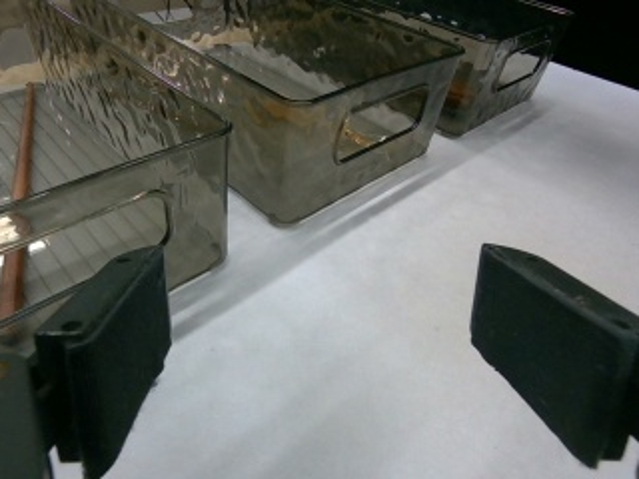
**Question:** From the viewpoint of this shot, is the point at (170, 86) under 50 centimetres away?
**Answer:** Yep

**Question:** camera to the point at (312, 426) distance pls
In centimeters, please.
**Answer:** 16.5

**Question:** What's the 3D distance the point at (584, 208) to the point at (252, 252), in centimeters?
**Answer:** 22.9

